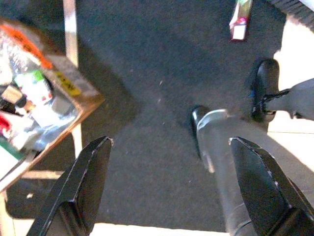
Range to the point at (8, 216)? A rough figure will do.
Looks like 0.73 m.
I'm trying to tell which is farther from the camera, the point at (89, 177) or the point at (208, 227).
The point at (208, 227) is farther.
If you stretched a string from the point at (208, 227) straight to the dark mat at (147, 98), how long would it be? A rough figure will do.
Close to 0.55 m.
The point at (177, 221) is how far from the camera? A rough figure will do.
The depth is 0.73 m.
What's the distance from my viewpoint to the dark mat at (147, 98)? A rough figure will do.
It's roughly 0.62 m from the lens.
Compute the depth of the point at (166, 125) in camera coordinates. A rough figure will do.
The point at (166, 125) sits about 0.64 m away.
